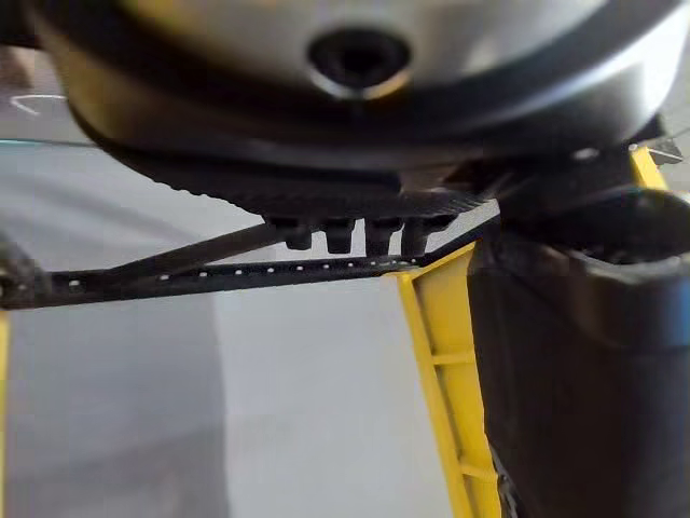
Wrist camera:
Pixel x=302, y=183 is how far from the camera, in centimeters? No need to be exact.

approximately 6 cm

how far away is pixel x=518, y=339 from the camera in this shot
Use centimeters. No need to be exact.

approximately 7 cm

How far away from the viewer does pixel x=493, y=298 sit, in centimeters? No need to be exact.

approximately 7 cm

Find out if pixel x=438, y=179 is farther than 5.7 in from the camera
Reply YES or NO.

NO

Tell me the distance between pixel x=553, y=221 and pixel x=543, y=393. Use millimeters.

approximately 33 mm

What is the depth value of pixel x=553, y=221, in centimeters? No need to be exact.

approximately 6 cm

